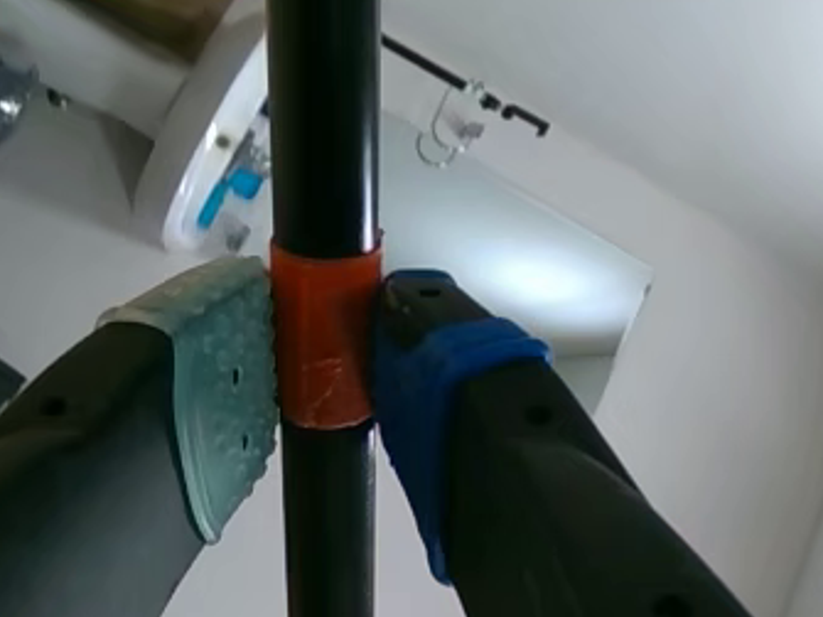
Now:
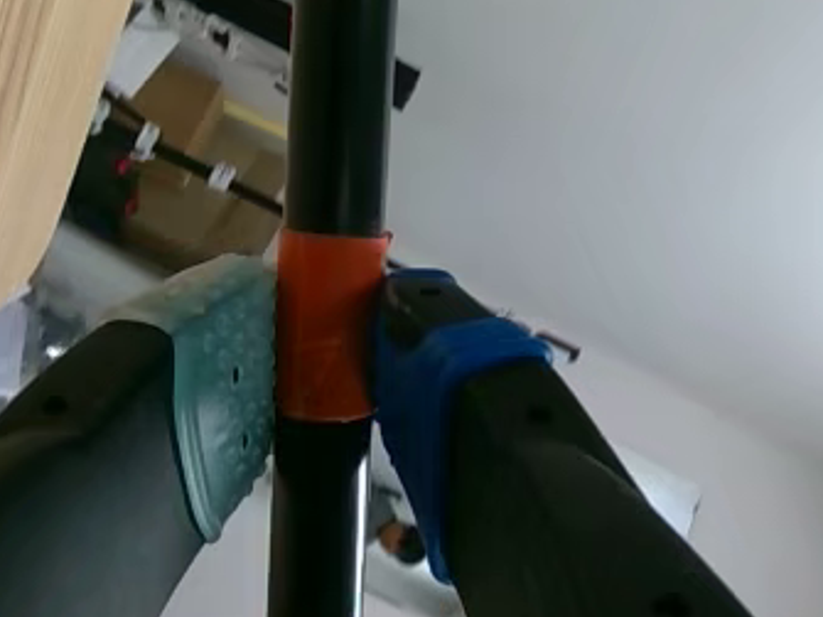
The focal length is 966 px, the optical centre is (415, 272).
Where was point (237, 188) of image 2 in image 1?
out of view
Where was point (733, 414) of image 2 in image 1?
[692, 200]
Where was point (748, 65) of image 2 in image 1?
out of view
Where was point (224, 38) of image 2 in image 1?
out of view
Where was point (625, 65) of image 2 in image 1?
out of view
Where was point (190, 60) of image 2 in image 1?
out of view
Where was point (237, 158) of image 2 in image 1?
out of view
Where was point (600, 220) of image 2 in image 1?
out of view
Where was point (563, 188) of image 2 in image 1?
out of view
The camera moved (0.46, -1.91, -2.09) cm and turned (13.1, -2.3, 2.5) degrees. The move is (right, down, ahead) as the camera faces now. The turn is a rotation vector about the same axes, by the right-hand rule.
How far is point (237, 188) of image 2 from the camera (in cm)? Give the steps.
In image 1: out of view, so can't triangulate
Depth ≈ 171.3 cm
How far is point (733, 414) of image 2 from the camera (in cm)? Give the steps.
In image 1: (692, 200)
Lens distortion: small
Without the rotation = (692, 200) rotated by (-13.1, 2.3, -2.5) degrees = (738, 409)
Shift in x = 738 - 733 = 5 px, too small to triangulate
Depth ≈ 259.8 cm
